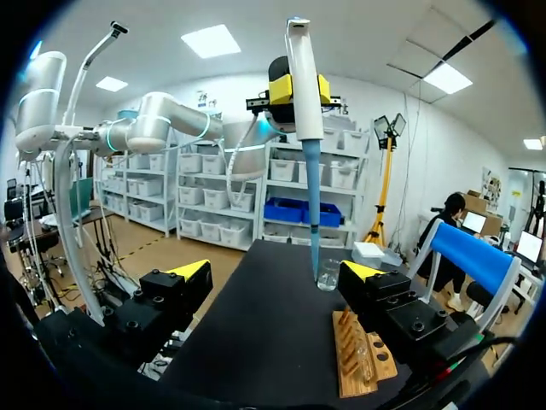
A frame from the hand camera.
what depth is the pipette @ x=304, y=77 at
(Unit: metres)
It's 0.13 m away.
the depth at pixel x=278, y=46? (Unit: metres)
Depth: 1.62 m.
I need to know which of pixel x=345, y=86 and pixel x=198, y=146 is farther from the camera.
Farther: pixel x=198, y=146
